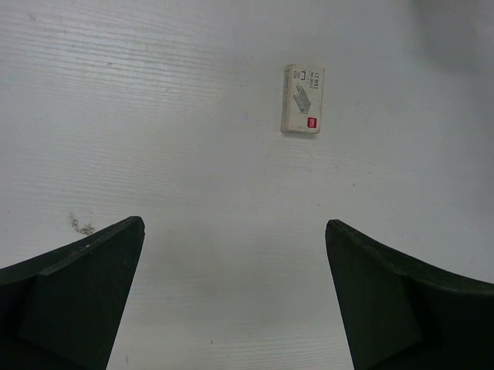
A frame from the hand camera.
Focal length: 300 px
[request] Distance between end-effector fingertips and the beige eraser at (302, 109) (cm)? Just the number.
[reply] 13.8
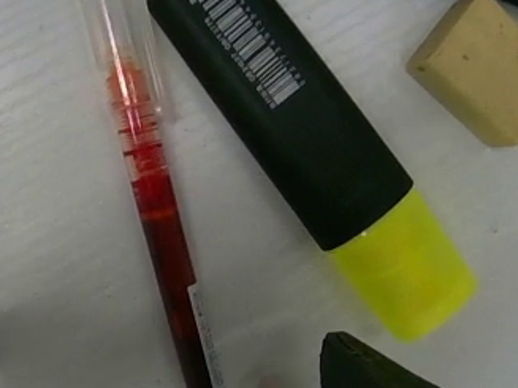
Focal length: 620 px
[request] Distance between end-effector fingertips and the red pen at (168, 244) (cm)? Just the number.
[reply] 2.4
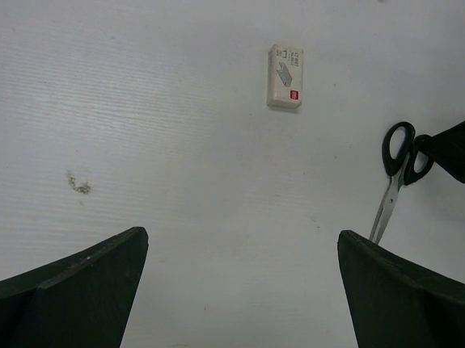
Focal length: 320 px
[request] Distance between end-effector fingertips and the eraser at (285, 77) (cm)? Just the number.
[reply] 19.6
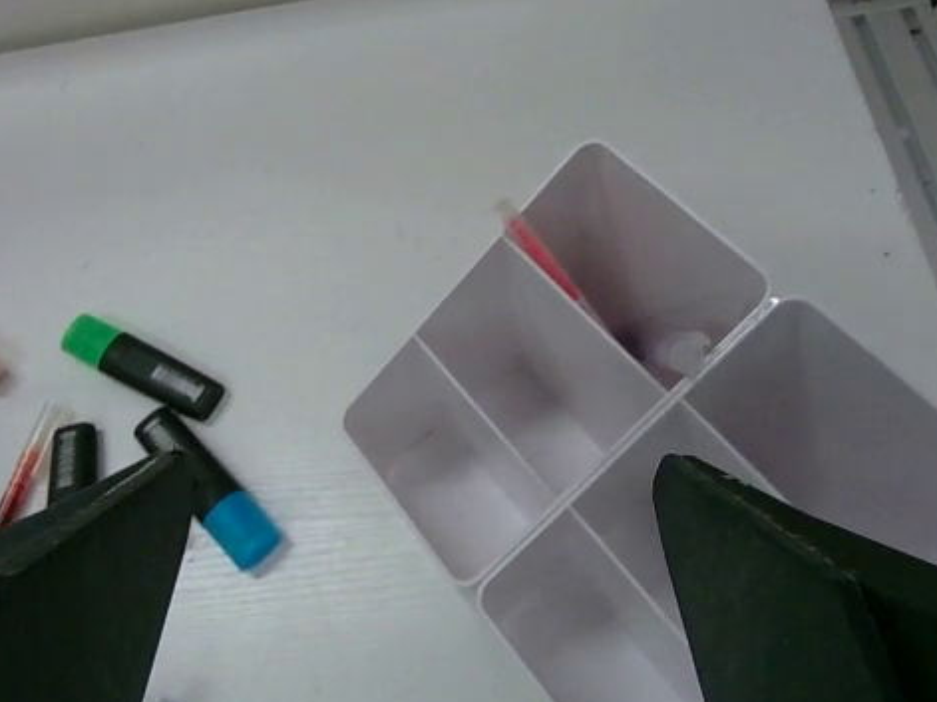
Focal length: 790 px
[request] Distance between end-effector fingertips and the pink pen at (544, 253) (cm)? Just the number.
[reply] 17.9
